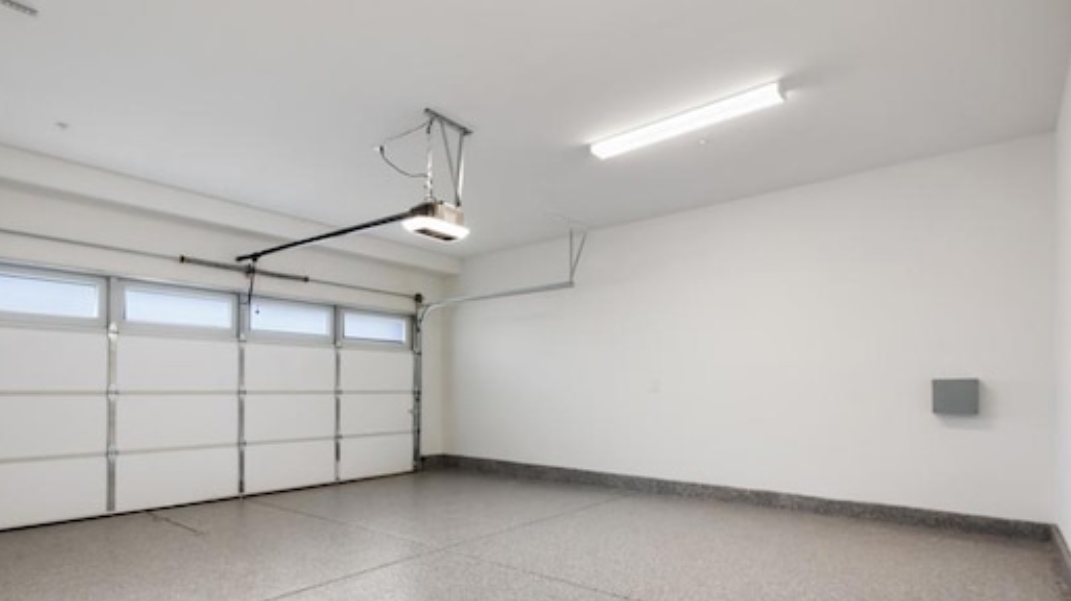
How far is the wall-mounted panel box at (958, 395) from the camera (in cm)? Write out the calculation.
Opposite edges: (931, 397), (980, 397)
Real size: about 38.4 cm
Apparent size = 980 - 931 = 49 px
Focal length: about 570 px
Distance = focal length * real size / apparent size = 570 * 38.4 / 49 = 446.7 cm
